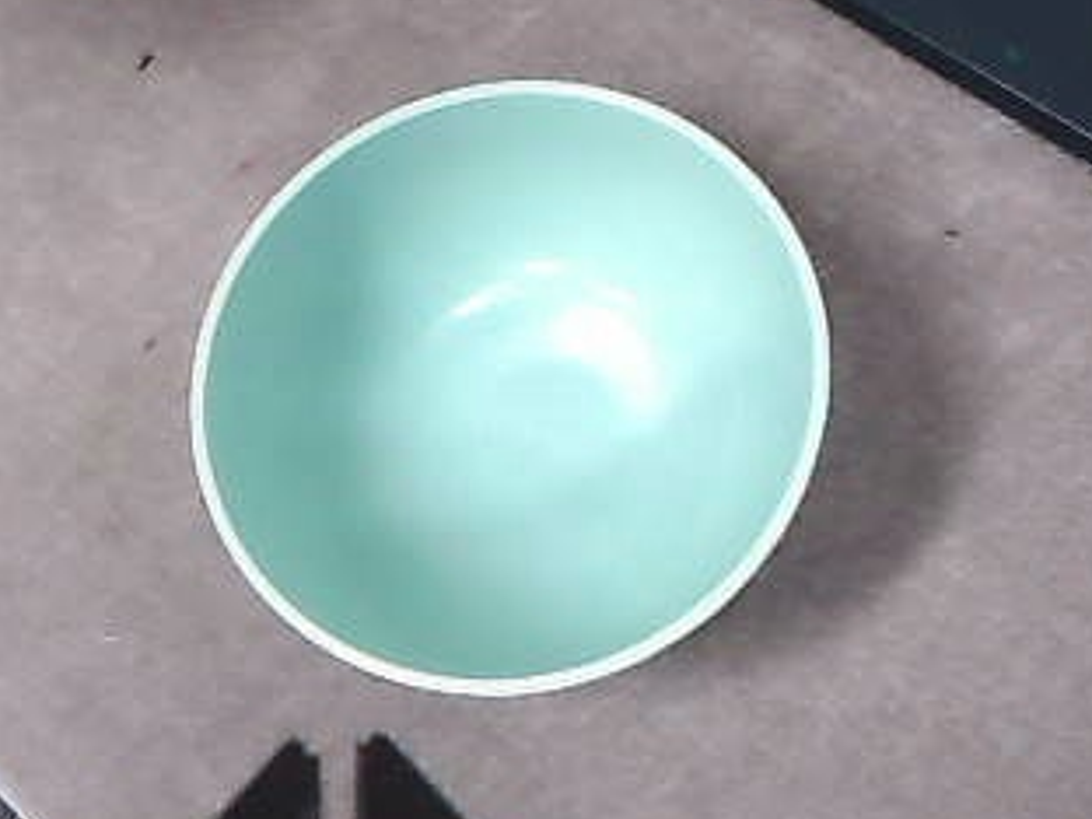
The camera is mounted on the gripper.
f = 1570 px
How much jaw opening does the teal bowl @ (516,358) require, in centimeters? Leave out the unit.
11.6
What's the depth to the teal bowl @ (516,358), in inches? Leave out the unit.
13.6
